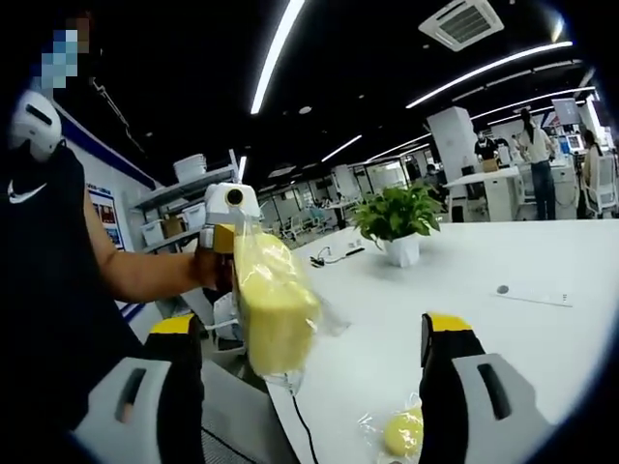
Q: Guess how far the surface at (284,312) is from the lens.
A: 0.08 m.
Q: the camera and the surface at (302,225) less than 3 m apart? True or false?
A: False.
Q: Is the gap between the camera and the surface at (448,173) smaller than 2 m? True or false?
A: False.
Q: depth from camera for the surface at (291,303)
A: 0.08 m.
